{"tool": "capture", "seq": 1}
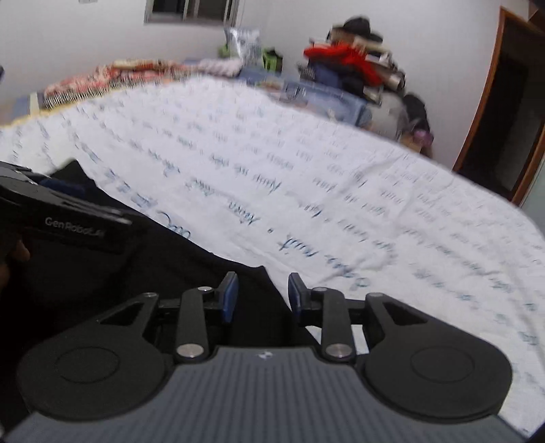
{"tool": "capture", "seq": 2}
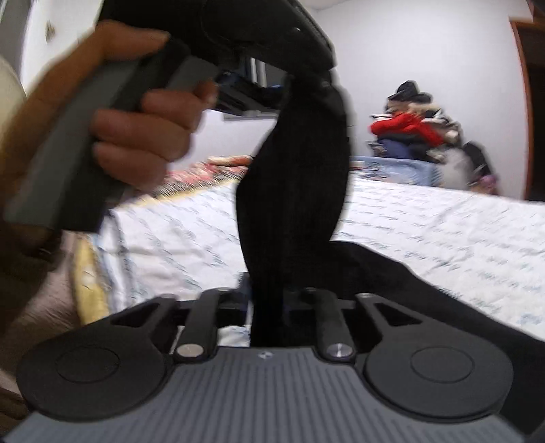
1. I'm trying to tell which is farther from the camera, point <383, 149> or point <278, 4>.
Point <383, 149>
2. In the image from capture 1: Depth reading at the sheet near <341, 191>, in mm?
332 mm
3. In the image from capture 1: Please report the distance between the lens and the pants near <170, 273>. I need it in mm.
175 mm
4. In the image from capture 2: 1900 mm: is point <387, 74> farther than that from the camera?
Yes
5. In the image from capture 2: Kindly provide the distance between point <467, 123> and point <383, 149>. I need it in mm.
1110 mm
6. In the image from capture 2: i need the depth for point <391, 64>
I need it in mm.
2335 mm
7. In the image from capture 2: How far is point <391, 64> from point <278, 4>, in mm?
3169 mm
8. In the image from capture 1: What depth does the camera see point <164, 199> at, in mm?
253 mm
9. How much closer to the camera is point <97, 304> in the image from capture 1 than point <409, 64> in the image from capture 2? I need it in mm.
2032 mm
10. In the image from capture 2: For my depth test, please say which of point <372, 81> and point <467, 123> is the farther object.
Point <372, 81>
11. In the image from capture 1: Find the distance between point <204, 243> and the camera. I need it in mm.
217 mm
